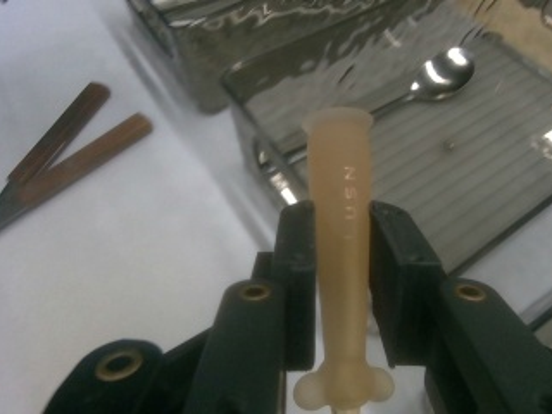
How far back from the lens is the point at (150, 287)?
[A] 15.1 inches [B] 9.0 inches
[B] 9.0 inches

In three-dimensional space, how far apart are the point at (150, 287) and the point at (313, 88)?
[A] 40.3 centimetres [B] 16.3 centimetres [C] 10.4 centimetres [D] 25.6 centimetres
[B] 16.3 centimetres

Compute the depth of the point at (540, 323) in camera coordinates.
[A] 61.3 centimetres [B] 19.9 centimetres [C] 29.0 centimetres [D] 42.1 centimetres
[B] 19.9 centimetres

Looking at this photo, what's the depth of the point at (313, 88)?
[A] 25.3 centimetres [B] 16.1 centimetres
[A] 25.3 centimetres

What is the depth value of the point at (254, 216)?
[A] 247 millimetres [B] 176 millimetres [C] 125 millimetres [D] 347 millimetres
[A] 247 millimetres

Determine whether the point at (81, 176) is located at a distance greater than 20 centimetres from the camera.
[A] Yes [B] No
[A] Yes

